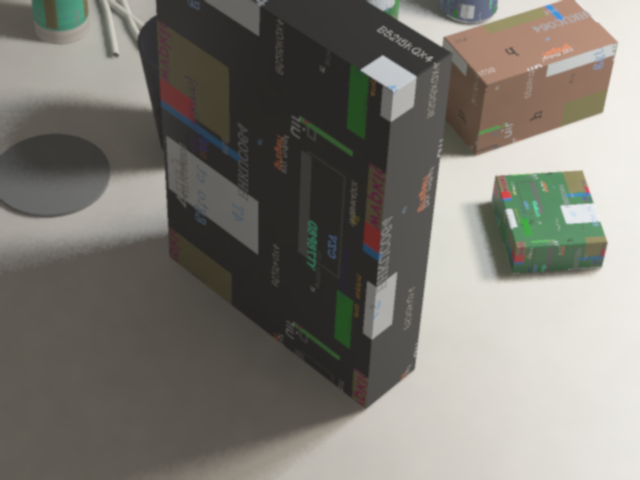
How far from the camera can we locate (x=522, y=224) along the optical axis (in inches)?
46.82

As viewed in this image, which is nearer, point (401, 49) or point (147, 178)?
point (401, 49)

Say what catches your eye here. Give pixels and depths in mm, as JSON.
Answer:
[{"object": "box", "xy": [548, 222], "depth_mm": 1192}]

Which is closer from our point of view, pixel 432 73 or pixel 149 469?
pixel 432 73

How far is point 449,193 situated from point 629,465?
0.286m

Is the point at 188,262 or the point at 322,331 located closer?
the point at 322,331

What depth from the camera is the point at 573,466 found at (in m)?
1.069

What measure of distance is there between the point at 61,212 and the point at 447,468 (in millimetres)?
372

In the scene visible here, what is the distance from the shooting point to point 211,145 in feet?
3.483

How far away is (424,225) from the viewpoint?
1.008m

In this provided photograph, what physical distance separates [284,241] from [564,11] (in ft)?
1.249

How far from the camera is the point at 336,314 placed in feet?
3.472

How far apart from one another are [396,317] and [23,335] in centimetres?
28.0

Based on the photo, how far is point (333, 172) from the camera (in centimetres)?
97.2

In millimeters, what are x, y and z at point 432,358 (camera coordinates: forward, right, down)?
(1132, 82, 86)

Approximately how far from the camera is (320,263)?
1.039 m

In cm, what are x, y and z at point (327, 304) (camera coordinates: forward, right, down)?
(106.0, 0.5, 4.4)

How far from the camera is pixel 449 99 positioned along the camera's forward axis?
129.4cm
